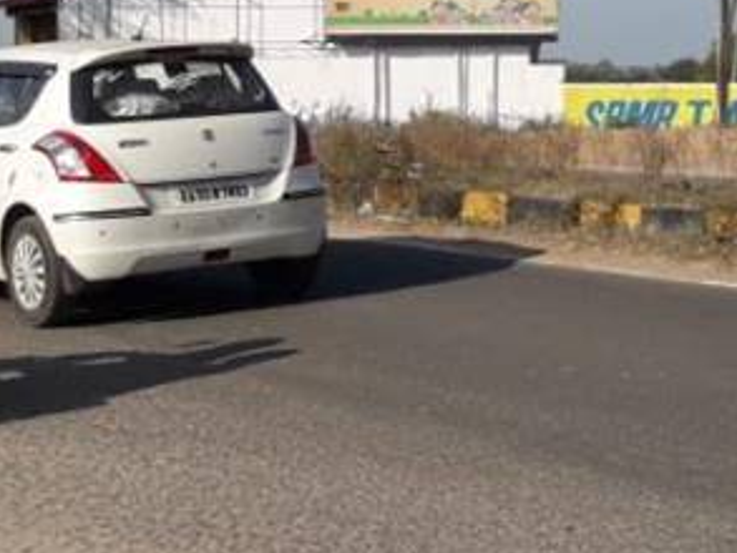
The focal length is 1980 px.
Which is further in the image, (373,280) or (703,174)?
(703,174)

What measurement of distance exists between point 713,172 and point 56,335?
916cm

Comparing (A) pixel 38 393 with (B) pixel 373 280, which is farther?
(B) pixel 373 280

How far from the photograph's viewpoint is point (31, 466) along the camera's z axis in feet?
23.9

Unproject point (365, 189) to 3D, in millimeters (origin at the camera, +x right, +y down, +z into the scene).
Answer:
(-29, -822, 18770)

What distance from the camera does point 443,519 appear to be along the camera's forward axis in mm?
6452

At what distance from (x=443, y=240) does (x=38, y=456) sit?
908 centimetres

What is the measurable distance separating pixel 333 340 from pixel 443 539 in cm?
437

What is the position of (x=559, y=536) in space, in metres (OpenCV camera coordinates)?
(0.58, 0.80, 6.22)

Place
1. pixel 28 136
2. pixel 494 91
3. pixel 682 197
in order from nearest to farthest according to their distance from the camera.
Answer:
pixel 28 136, pixel 682 197, pixel 494 91

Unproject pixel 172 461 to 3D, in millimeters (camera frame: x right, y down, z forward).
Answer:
(-733, 689, 7380)

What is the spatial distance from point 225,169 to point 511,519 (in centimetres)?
512

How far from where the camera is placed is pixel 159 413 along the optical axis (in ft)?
27.5

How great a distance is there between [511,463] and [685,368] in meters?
2.39

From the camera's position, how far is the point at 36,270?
11.1 m

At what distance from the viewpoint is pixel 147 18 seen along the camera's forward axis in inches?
2362

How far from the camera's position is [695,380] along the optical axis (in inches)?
360

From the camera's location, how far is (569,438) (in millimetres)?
7799

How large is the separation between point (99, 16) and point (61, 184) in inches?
1997

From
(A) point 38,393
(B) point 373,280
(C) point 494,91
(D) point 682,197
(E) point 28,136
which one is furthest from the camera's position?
(C) point 494,91

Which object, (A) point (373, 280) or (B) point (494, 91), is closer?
(A) point (373, 280)

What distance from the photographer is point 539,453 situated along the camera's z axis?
296 inches

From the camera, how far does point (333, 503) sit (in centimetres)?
667
